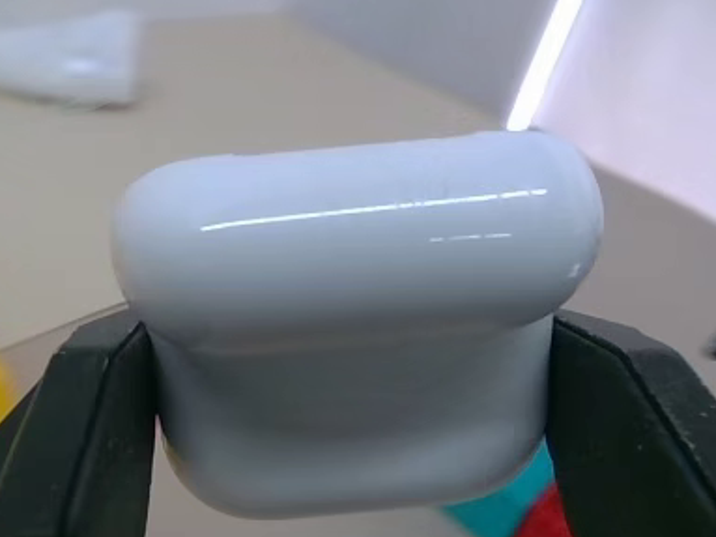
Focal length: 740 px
Need depth of the white case from the camera. A rough figure will do. Say it as you would aloud. eight centimetres
What would you say the width of the white case is? A rough figure will do. Say it as you would aloud. five centimetres
